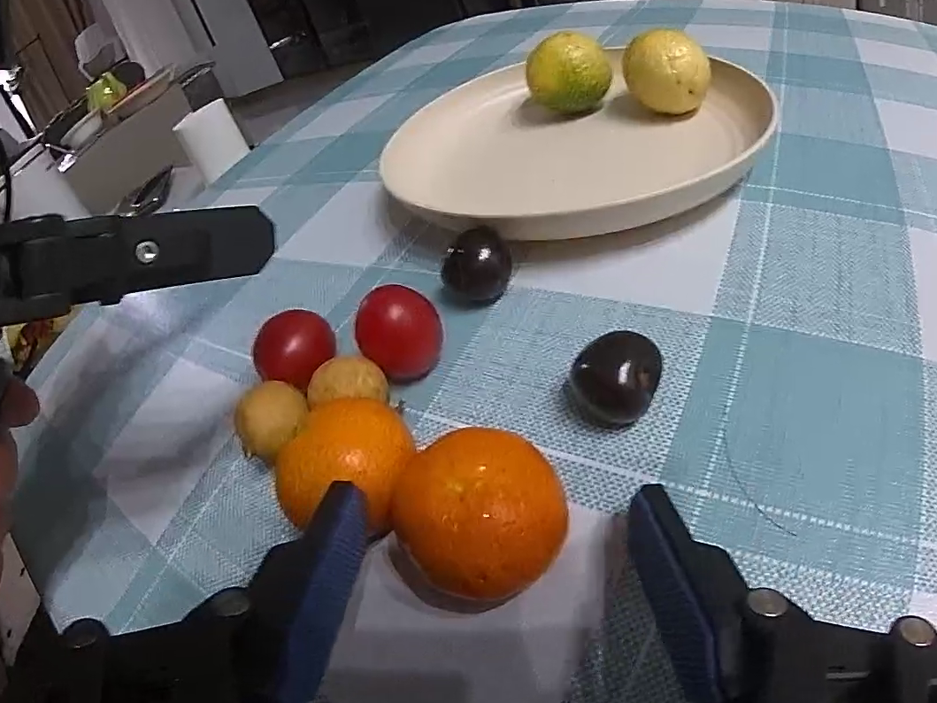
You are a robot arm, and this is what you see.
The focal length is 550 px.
1. Check whether the tomato seen at x=395, y=324 measures more than 50 millimetres from side to side. Yes or no?
no
2. What distance is there between the plate seen at x=483, y=152 and the paper roll seen at x=208, y=133? Report lengths in millimeters. A rough figure will do.
463 millimetres
3. What distance separates the paper roll seen at x=208, y=133 from the camera? Report lengths in millimeters. A rough figure will do.
549 millimetres
